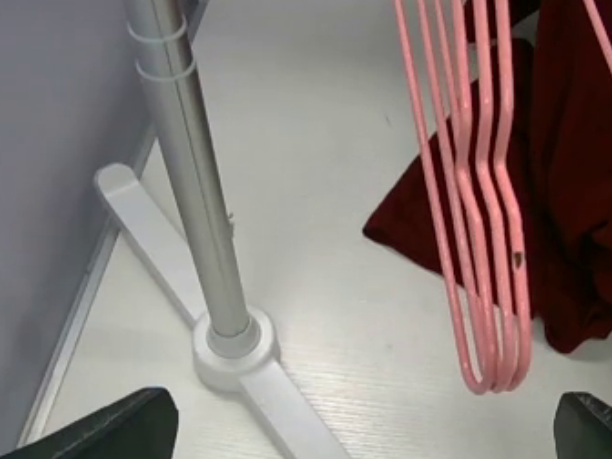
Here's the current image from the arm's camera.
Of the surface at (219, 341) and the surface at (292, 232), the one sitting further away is the surface at (292, 232).
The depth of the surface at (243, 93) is 26 inches.
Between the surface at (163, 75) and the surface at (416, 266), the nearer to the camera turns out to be the surface at (163, 75).
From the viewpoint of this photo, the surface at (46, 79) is 20 inches away.
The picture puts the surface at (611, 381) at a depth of 18 inches.
